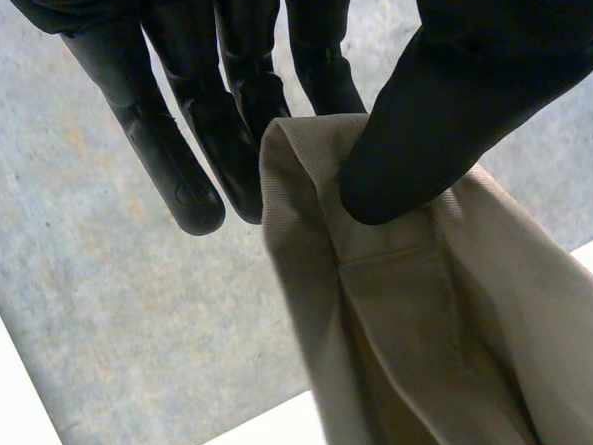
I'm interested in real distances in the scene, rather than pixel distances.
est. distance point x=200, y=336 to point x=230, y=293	9.4 centimetres
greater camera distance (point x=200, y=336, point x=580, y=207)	Point x=580, y=207
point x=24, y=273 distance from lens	66.3 centimetres
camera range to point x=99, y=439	67.9 centimetres
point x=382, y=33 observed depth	78.1 centimetres
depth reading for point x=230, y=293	72.0 centimetres
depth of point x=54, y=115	67.4 centimetres
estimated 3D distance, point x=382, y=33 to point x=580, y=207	57.2 centimetres
